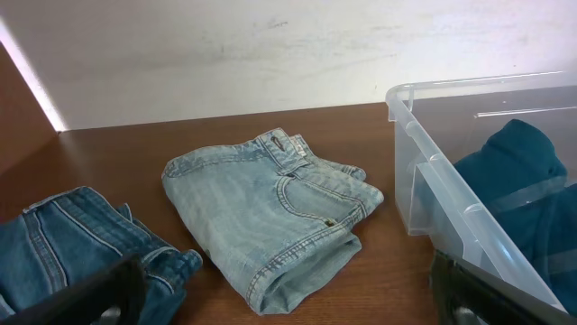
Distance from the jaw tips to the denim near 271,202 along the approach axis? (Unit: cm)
Roughly 21.0 centimetres.
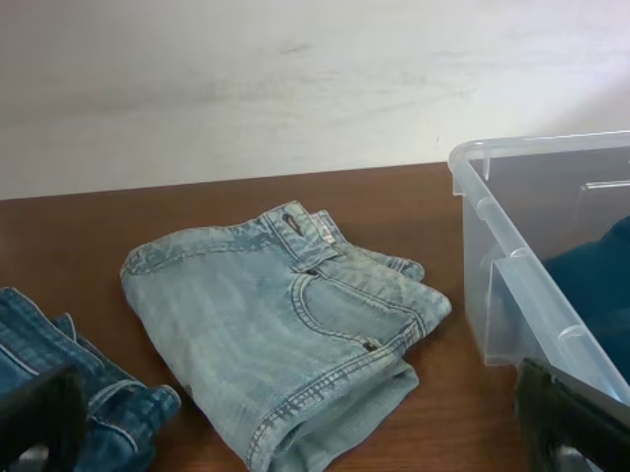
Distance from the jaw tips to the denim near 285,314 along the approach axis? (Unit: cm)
Roughly 20.4 centimetres.
